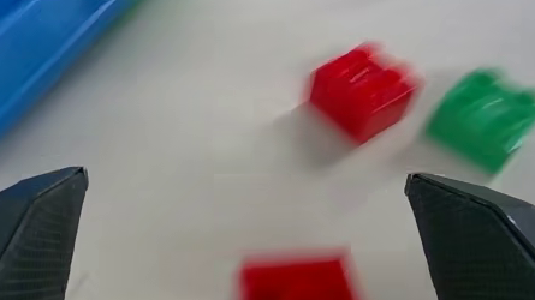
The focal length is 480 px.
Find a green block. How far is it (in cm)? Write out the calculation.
Location: (485, 118)
Opposite edges: (451, 91), (523, 139)
Size in pixels = √((523 - 451)² + (139 - 91)²) = 87 px
Actual size ≈ 3.1 cm
Distance = focal length × actual size / size in pixels = 480 × 3.1 / 87 = 17.1 cm
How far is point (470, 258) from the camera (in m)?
0.079
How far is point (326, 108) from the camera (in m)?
0.200
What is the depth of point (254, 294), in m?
0.135
